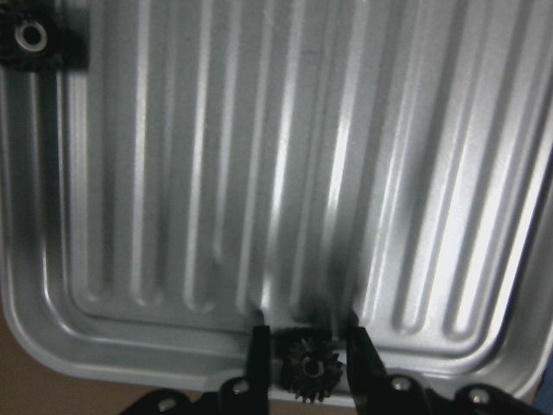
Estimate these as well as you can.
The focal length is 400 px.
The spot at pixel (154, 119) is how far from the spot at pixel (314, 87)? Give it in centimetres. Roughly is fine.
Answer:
about 6 centimetres
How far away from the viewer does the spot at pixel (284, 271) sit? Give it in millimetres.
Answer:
about 154 millimetres
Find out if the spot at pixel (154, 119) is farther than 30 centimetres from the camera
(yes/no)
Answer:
no
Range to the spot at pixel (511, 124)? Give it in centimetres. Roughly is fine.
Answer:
about 14 centimetres
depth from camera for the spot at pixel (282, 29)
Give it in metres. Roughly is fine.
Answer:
about 0.13 metres
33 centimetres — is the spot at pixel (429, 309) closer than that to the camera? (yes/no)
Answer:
yes
